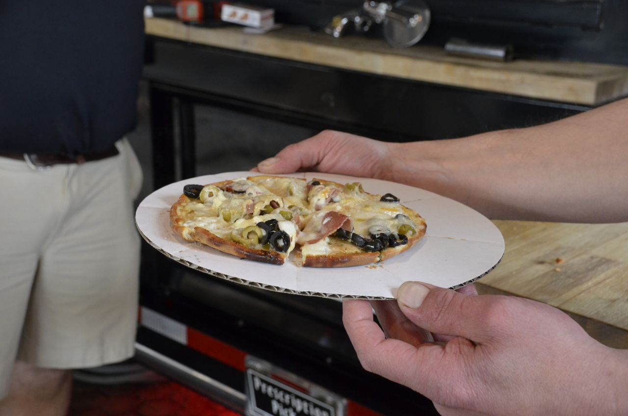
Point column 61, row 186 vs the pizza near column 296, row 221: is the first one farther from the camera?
Yes.
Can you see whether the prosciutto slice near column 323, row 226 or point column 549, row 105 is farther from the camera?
point column 549, row 105
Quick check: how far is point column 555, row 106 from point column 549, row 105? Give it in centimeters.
0.7
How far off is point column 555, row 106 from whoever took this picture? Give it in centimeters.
121.8
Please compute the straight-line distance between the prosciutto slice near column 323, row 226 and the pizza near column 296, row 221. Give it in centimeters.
3.7
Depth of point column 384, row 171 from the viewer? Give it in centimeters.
112.1
